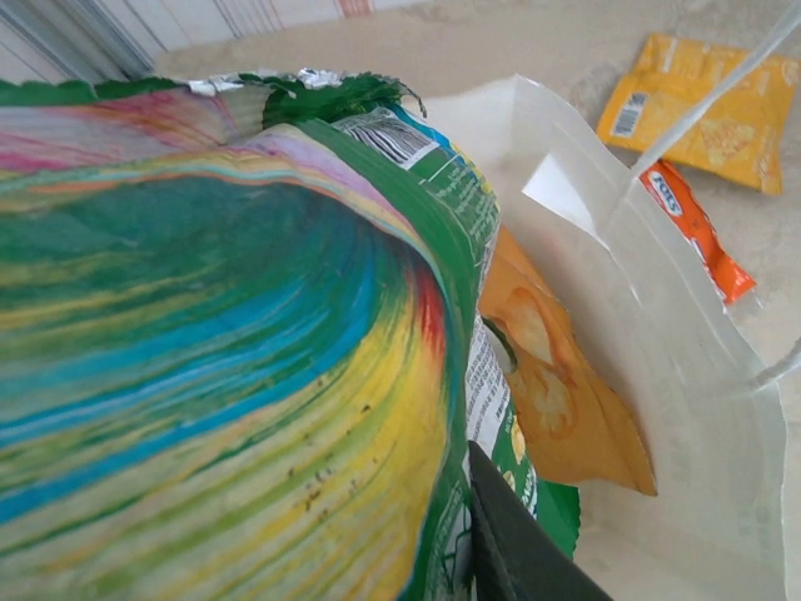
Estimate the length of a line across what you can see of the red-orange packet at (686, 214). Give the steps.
Real size ≈ 12.8 cm
Opposite edges: (652, 165), (742, 295)
Size in pixels = √((742 - 652)² + (295 - 165)²) = 158 px
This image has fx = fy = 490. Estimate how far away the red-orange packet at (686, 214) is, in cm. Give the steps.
Depth = focal length × real size / size in pixels = 490 × 12.8 / 158 = 39.7 cm
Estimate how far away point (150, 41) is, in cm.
55.2
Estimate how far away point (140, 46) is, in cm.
55.8
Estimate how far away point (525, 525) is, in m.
0.067
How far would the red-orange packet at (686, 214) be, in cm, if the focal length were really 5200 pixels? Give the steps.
Depth = focal length × real size / size in pixels = 5200 × 12.8 / 158 = 421.3 cm
